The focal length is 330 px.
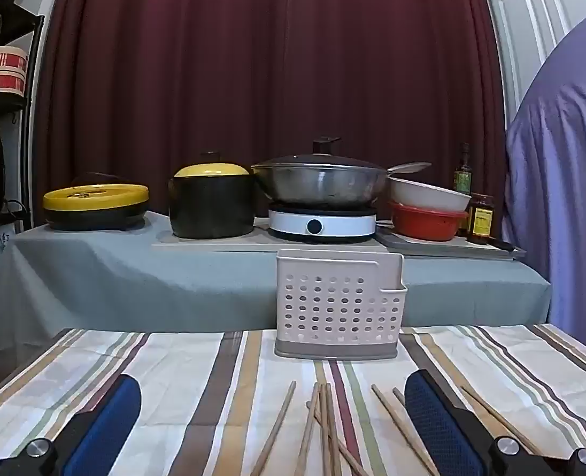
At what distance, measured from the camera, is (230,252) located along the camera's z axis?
66.1 cm

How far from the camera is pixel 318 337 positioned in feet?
1.460

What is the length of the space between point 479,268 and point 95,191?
0.988 metres

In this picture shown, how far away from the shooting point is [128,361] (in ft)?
1.315

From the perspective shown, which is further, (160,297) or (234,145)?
(234,145)

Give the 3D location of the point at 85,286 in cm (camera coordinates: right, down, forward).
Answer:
(-44.4, 9.1, 59.9)

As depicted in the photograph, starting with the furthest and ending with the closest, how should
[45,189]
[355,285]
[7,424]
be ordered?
[45,189], [355,285], [7,424]

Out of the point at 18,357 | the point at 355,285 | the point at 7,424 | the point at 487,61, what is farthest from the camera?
the point at 487,61

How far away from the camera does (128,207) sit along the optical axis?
726mm

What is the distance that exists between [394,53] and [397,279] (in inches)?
37.14

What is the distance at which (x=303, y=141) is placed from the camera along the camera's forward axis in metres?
1.071

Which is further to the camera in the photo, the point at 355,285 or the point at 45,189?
the point at 45,189

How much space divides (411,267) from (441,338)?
0.179m

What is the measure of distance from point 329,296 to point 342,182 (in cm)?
28.7

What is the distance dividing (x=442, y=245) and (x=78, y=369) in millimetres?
750

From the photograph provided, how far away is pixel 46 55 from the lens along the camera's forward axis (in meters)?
0.847

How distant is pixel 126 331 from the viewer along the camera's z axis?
60.1cm

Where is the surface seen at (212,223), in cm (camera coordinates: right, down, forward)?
(-18.0, -3.5, 72.4)

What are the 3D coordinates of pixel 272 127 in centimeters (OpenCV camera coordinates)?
(-6.3, -37.8, 107.6)

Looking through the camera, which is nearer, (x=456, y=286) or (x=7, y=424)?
(x=7, y=424)

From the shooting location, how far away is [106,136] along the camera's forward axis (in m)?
1.024

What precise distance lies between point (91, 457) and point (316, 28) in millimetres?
1223

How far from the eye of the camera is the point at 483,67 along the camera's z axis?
0.889m
